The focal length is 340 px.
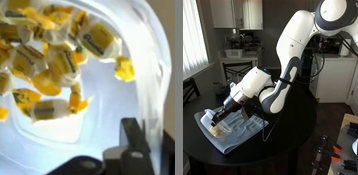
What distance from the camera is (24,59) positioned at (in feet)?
0.604

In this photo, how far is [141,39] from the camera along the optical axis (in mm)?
151

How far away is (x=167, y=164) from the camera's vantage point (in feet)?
0.451

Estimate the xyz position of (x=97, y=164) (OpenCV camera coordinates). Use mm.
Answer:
(3, 27, 120)

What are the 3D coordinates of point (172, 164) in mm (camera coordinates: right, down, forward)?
(33, 30, 134)

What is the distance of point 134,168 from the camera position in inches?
4.62

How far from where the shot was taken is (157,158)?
5.88 inches

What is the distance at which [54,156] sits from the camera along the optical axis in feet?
0.753

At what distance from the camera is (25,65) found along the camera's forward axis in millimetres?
184

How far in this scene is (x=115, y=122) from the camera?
207 mm

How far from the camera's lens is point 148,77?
0.151 meters
